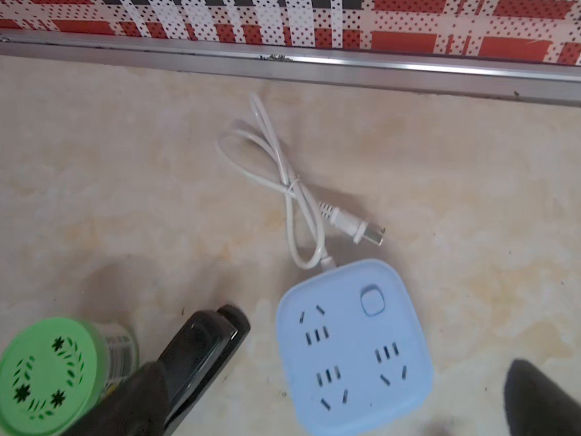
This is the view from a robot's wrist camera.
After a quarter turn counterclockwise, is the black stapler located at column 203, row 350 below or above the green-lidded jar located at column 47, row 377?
above

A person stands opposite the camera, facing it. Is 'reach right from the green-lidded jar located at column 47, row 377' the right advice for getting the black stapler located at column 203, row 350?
no

